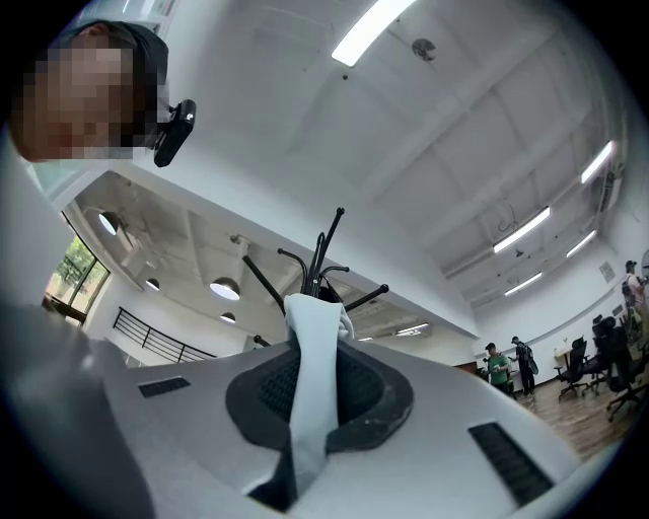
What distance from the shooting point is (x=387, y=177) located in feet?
6.852

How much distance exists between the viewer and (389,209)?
8.239ft

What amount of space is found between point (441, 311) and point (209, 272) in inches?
241.23

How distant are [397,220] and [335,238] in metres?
1.768

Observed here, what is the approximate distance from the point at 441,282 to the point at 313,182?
3.126 meters

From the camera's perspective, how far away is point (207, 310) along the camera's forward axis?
458.8 cm

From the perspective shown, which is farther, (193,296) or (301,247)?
(193,296)

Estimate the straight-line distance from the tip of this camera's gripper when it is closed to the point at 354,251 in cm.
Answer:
148.6

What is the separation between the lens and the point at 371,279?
1.469 meters

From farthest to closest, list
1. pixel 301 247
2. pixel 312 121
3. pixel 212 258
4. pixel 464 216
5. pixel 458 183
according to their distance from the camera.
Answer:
1. pixel 212 258
2. pixel 464 216
3. pixel 458 183
4. pixel 312 121
5. pixel 301 247

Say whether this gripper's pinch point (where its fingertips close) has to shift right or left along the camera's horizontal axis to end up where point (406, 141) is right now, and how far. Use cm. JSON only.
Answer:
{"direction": "right", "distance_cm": 110.2}

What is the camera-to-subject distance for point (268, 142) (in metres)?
1.756

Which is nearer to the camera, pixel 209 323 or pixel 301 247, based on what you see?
pixel 301 247

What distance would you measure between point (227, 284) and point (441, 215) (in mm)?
3826

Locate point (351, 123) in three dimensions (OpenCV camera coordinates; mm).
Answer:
(336, -1795, 1592)

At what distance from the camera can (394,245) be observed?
2222 mm

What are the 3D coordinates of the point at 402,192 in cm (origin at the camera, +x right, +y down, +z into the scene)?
(125.1, -112.2, 223.9)

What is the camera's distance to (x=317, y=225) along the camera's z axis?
1456mm

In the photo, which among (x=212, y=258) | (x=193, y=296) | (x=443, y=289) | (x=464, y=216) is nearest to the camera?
(x=464, y=216)

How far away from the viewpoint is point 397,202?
238.5 centimetres

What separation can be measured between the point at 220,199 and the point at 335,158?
1718 millimetres

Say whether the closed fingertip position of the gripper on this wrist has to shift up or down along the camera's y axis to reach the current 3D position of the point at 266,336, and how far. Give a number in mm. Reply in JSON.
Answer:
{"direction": "down", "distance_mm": 2897}

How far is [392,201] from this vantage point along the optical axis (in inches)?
93.94

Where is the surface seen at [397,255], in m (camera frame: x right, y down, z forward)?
(1.027, -0.066, 2.088)

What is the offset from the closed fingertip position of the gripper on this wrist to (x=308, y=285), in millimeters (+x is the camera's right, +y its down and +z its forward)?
(-39, 14, 303)

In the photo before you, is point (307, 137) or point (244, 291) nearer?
point (307, 137)

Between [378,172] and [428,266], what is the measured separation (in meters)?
1.994
